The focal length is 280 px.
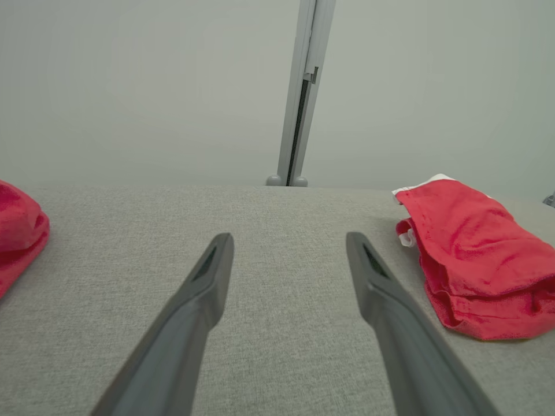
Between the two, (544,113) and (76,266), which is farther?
(544,113)

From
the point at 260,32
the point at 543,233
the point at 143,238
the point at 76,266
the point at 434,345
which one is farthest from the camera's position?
the point at 260,32

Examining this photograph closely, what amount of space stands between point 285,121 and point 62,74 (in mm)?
440

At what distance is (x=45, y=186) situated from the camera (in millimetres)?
346

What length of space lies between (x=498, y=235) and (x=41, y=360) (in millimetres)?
362

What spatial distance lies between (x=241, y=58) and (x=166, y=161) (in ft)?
0.92

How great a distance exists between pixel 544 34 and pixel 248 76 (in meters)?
0.73

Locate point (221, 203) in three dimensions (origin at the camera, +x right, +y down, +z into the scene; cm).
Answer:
(-6.5, -0.5, 34.2)

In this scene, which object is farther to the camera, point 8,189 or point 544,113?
point 544,113

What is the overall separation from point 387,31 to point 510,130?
0.49 metres

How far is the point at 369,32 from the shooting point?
59.8 cm

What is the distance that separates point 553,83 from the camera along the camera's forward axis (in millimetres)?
710

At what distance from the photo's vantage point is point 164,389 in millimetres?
55

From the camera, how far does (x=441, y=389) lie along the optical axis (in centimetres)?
5.0

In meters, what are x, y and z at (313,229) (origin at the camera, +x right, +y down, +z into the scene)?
(0.039, 0.024, 0.305)

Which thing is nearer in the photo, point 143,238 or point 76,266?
point 76,266

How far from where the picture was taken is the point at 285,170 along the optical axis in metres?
0.74

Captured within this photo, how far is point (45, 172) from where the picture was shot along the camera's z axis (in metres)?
0.64

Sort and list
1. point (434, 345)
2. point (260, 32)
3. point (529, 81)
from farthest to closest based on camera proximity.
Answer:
point (529, 81)
point (260, 32)
point (434, 345)

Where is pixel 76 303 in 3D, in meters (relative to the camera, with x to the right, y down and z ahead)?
(-0.136, 0.064, 0.195)

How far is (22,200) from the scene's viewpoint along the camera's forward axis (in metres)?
0.20

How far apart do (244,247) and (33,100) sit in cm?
58.4

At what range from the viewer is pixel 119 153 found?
25.47 inches
